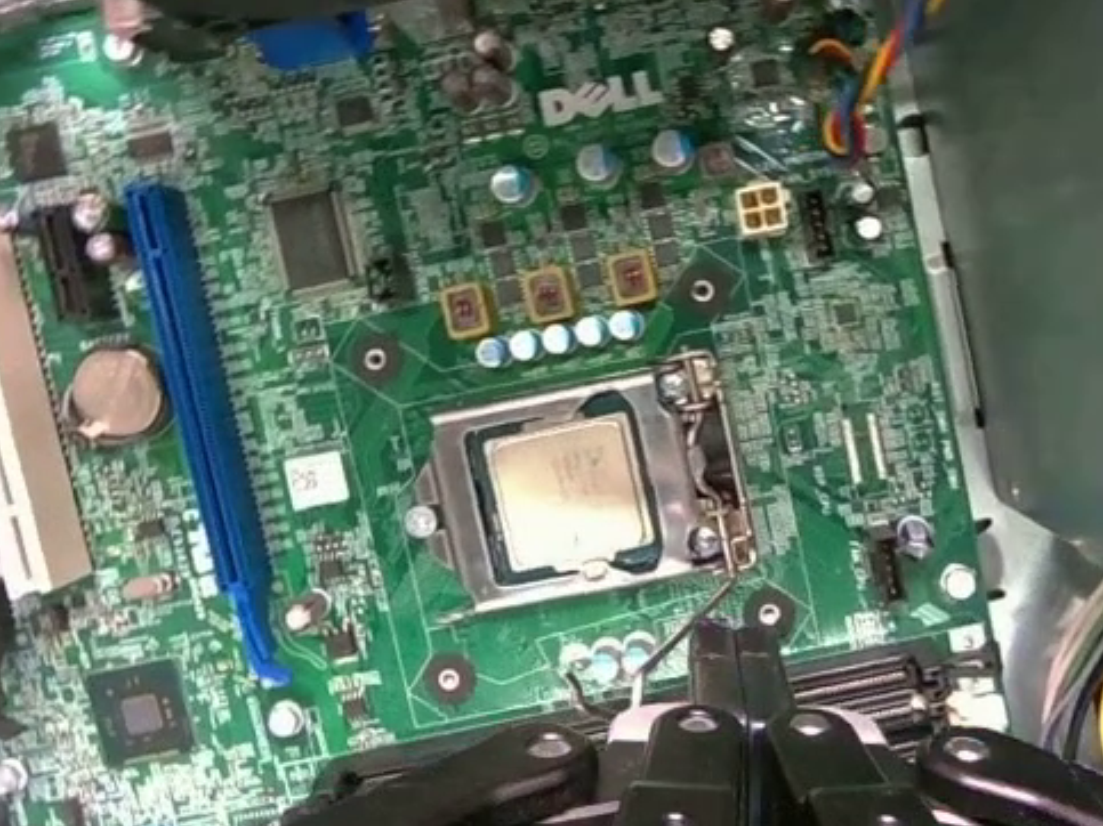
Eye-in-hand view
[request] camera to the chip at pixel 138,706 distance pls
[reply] 20.8 cm
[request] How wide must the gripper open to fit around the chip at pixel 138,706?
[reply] 2.0 cm
